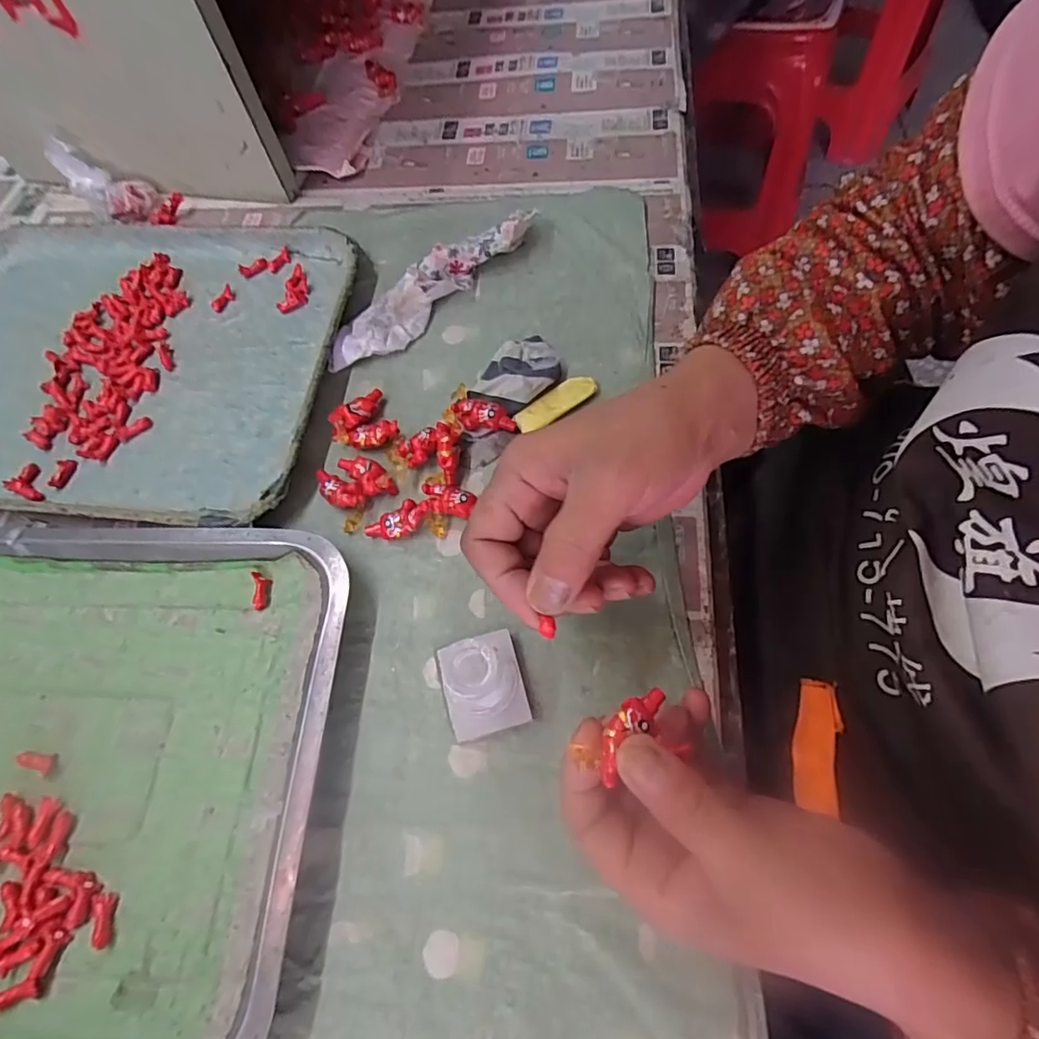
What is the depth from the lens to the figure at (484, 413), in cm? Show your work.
Edge pixels: (453, 414), (511, 416)
Physical span across the view ≈ 3.8 cm
Apparent span = sqrt((511 - 453)^2 + (416 - 414)^2) = 58 px
Focal length ≈ 570 px
Distance from the camera = focal length * physical span / apparent span = 570 * 3.8 / 58 = 37.3 cm
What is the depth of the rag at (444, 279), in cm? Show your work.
Edge pixels: (341, 370), (513, 214)
Physical span across the view ≈ 17.3 cm
Apparent span = sqrt((513 - 341)^2 + (370 - 214)^2) = 232 px
Distance from the camera = focal length * physical span / apparent span = 570 * 17.3 / 232 = 42.5 cm
